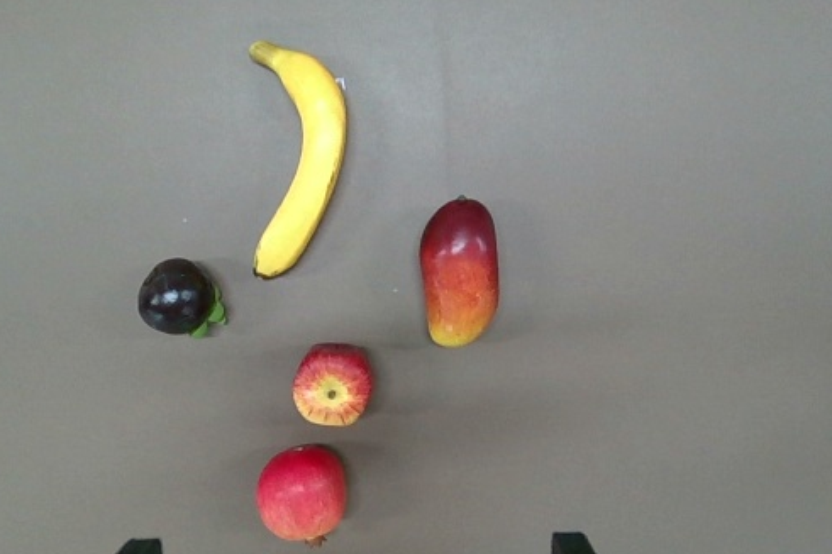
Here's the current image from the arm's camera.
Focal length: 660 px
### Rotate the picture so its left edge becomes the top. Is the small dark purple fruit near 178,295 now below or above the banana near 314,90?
above

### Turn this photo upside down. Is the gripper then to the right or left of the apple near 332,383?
left

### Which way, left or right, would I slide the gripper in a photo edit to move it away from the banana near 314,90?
right

